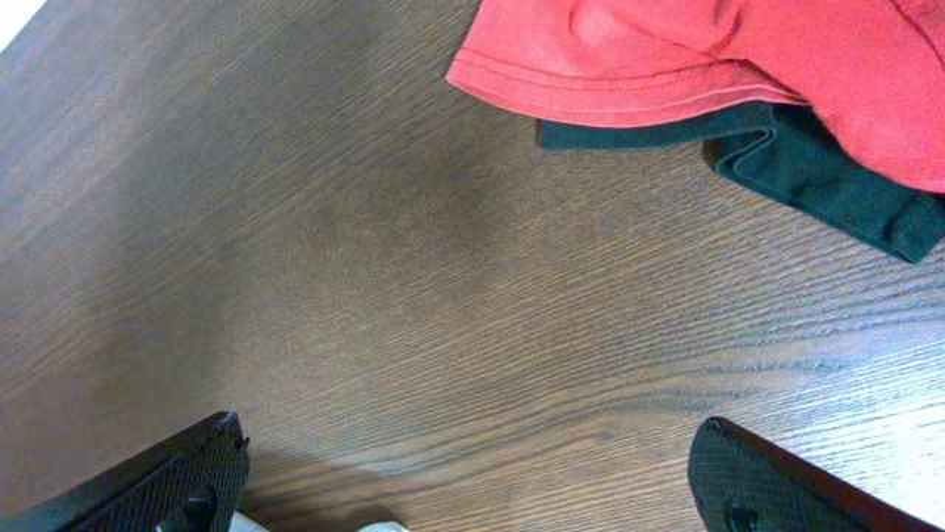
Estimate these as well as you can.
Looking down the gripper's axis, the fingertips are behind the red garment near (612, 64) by 15.5 cm.
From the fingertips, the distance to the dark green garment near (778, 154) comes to 17.3 cm.
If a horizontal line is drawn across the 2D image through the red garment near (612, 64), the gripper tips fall below it.
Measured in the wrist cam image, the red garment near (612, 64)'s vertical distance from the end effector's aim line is 6.4 cm up.
